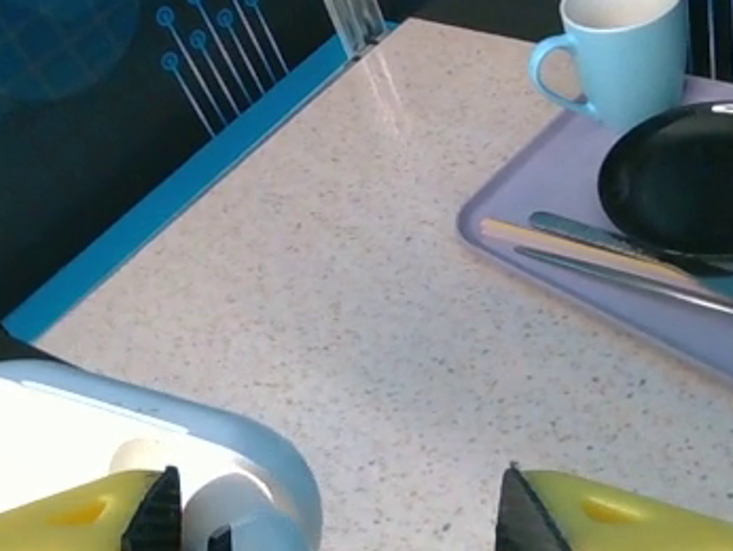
What's the distance from my viewpoint to the surface at (619, 246)? (Unit: centimeters)
Answer: 56 cm.
What's the distance from my viewpoint to the surface at (259, 212)? (Unit: centimeters)
Answer: 72 cm.
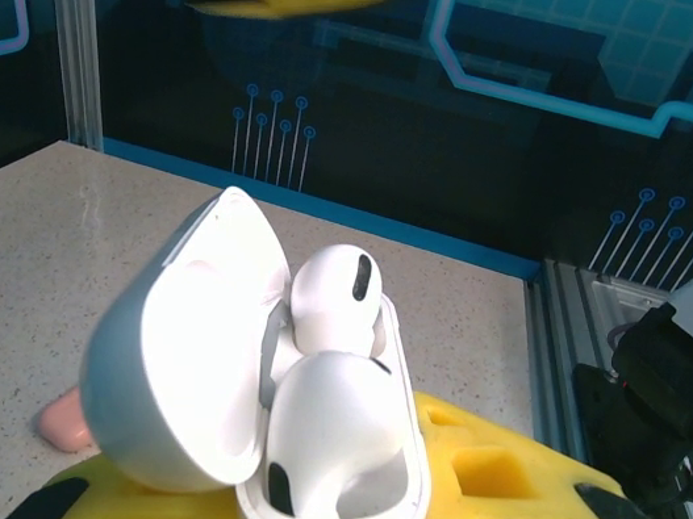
What's the distance from my viewpoint to the surface at (589, 376)? (Unit: centimeters)
Answer: 53 cm.
What's the distance from my viewpoint to the surface at (664, 394)? (Unit: centimeters)
Answer: 38 cm.
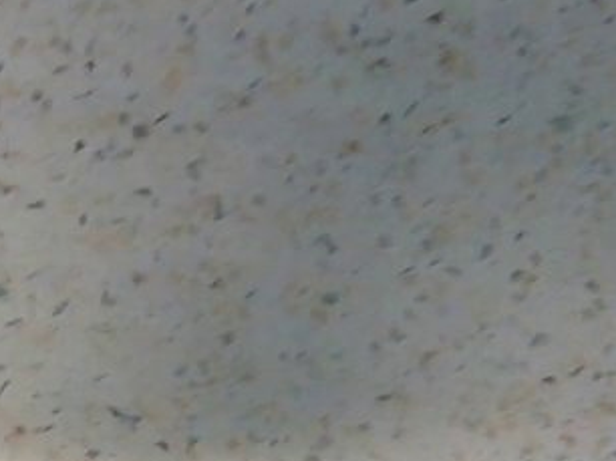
What's the distance from my viewpoint to the surface at (556, 381)? (Unit: centimeters)
Answer: 16 cm.
What's the distance from my viewpoint to the surface at (302, 353)? (Unit: centimeters)
Answer: 15 cm.
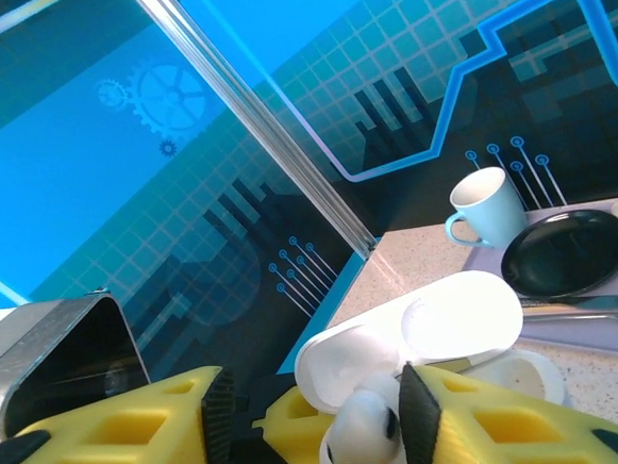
What's the distance from my viewpoint to the surface at (268, 267)? (Unit: centimeters)
Answer: 82 cm.
What's the distance from my viewpoint to the surface at (282, 283)? (Unit: centimeters)
Answer: 84 cm.
